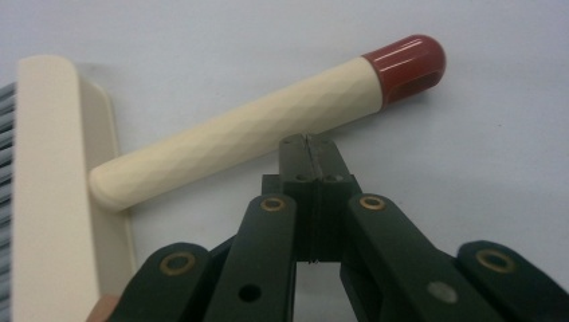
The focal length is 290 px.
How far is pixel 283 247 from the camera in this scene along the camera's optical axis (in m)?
0.058

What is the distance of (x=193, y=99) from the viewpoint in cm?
14.4

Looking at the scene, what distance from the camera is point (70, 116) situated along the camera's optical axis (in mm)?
128

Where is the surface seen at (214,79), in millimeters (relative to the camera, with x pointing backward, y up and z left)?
(-148, 41, 35)

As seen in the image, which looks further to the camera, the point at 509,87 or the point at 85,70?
the point at 85,70

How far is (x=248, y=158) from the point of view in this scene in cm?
12.4

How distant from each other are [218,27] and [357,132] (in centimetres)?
9.9

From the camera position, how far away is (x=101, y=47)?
0.168 m

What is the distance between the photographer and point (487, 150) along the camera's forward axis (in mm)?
115

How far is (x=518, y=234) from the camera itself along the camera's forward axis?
10.2 cm

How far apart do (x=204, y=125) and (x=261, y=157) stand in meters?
0.027

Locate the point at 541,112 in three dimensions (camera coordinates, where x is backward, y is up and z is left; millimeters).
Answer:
(-119, 20, -106)

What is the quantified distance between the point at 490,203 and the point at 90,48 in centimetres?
21.5

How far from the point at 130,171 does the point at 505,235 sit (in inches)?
5.60

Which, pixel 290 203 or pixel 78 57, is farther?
pixel 78 57

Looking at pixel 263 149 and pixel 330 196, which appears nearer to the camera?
pixel 330 196

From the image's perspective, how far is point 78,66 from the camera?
16.4 centimetres

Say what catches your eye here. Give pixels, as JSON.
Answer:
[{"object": "brush", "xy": [61, 187]}]
